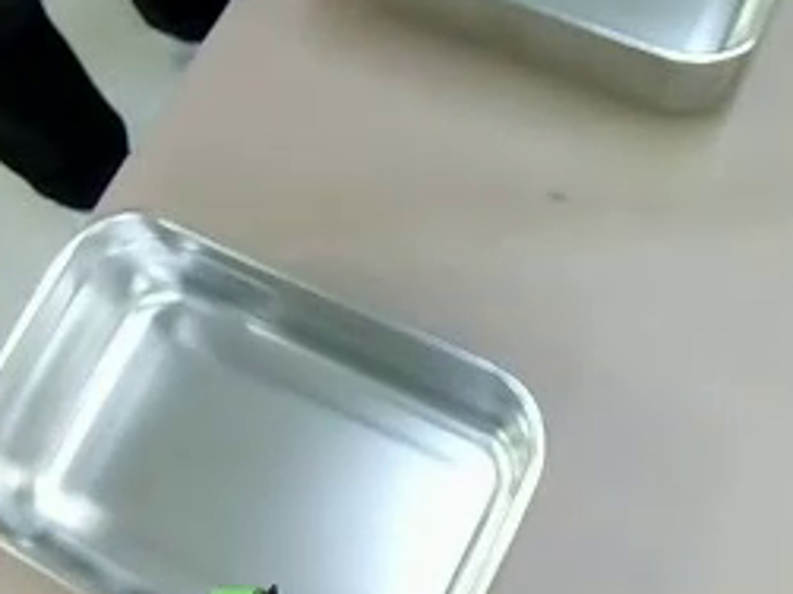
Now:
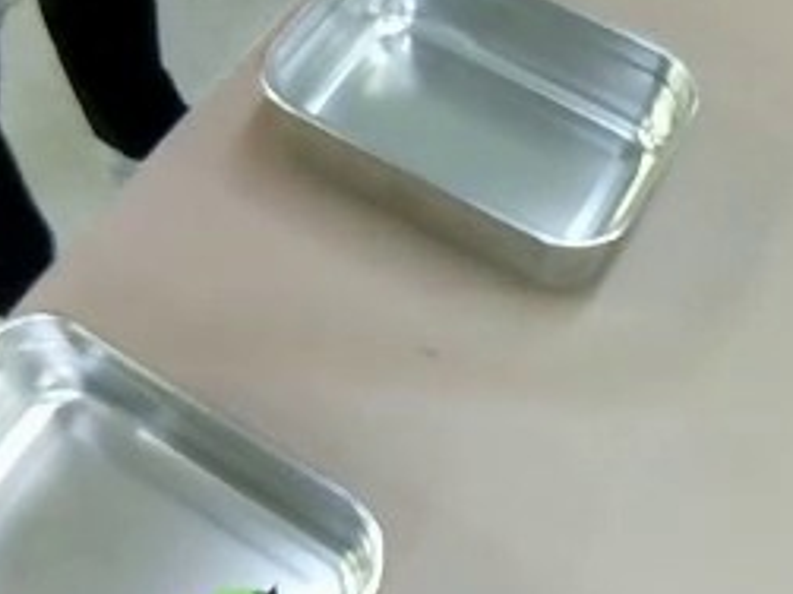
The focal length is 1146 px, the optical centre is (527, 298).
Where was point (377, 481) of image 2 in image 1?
[520, 347]
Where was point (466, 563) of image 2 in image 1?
[627, 425]
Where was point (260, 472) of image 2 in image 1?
[392, 353]
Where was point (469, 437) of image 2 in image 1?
[612, 284]
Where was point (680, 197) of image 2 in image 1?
out of view
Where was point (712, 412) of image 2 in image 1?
out of view
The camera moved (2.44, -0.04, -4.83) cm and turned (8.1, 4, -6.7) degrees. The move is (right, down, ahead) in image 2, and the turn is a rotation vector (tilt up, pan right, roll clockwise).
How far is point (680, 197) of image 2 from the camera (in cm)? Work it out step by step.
Match in image 1: out of view, so can't triangulate
Depth by eye ≈ 56.6 cm
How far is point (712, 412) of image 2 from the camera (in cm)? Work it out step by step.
Match in image 1: out of view, so can't triangulate
Depth by eye ≈ 51.3 cm
